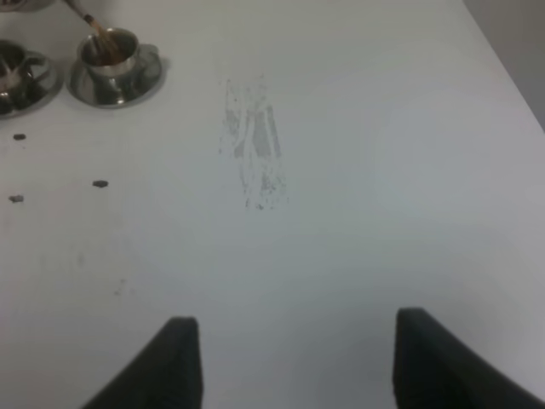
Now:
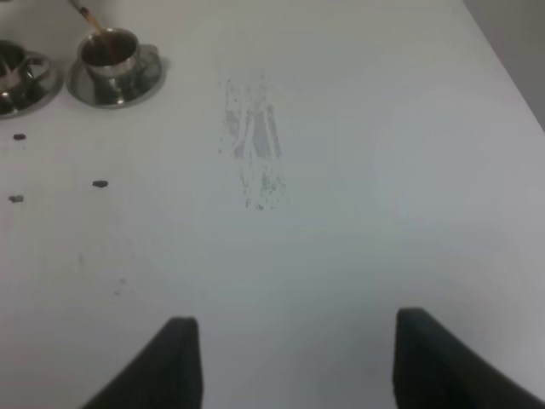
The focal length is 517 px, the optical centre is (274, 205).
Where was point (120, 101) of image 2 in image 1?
[120, 101]
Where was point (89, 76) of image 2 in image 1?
[90, 76]
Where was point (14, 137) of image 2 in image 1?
[14, 137]
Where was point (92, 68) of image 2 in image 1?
[92, 68]
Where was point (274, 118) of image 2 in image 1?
[274, 118]
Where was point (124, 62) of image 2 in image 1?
[124, 62]
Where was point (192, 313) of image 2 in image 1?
[191, 313]
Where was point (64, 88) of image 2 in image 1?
[64, 88]
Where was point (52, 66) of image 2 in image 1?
[52, 67]
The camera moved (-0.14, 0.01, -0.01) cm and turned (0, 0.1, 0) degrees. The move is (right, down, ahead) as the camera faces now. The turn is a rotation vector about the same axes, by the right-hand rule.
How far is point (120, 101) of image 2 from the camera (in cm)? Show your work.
Match in image 1: (120, 101)
Lens distortion: small
With the camera's turn undone = (120, 101) rotated by (0, -0.1, 0) degrees = (119, 101)
Disparity in x = 119 - 120 = -1 px, too small to triangulate
Estimated depth ≈ 49.3 cm
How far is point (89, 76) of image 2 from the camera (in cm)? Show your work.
Match in image 1: (90, 76)
Lens distortion: small
With the camera's turn undone = (90, 76) rotated by (0, -0.1, 0) degrees = (89, 76)
Disparity in x = 89 - 89 = 0 px, too small to triangulate
Estimated depth ≈ 49.8 cm
